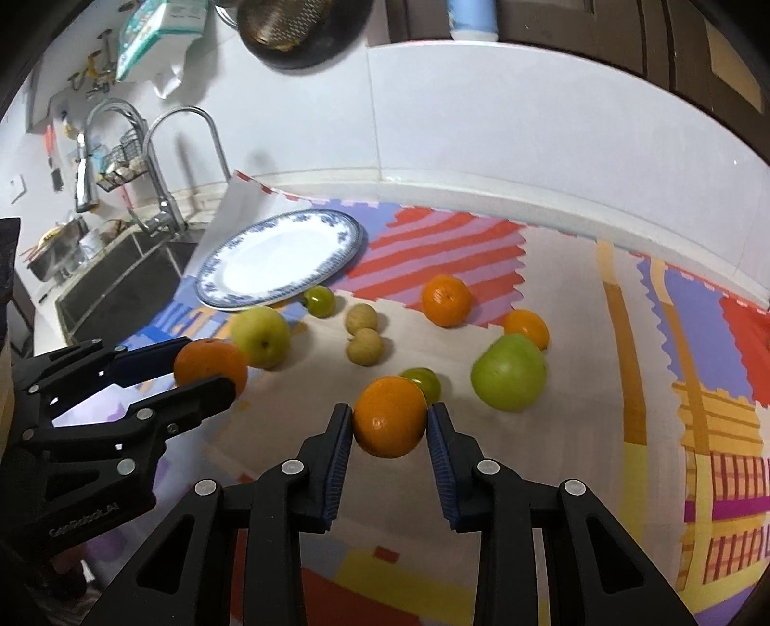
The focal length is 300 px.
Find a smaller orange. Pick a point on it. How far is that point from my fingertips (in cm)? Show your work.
Where the fingertips would meet: pixel (392, 413), depth ≈ 12.9 cm
Smaller orange: pixel (390, 416), depth ≈ 10.9 cm
Forward = object depth − fingertip depth = 10.9 − 12.9 = -2.0 cm
Right of the fingertips ≈ -0.1 cm
Down from the fingertips ≈ -0.4 cm
Distance = √(forward² + right² + down²) = √((-2.0)² + (-0.1)² + (-0.4)²) = 2.0 cm
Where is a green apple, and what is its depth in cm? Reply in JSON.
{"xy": [508, 378], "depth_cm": 16.0}
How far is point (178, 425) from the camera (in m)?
0.09
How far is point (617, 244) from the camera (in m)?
0.29
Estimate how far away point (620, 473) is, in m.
0.14
